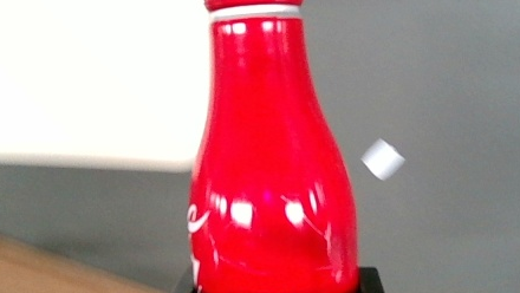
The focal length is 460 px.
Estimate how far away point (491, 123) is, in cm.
41.4
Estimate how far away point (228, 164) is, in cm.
11.9
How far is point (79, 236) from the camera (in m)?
0.443
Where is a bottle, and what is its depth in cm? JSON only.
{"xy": [271, 217], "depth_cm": 11.6}
